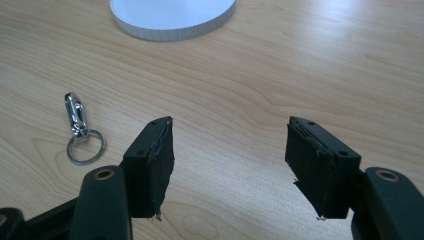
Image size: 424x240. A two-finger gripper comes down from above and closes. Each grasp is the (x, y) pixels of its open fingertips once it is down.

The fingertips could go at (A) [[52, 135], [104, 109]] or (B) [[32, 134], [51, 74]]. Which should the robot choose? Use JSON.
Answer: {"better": "A", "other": "misses"}

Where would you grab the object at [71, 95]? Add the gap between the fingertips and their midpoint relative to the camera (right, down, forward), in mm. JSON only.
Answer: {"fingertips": [[59, 133], [99, 111]], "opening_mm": 36, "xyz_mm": [-115, 2, 189]}

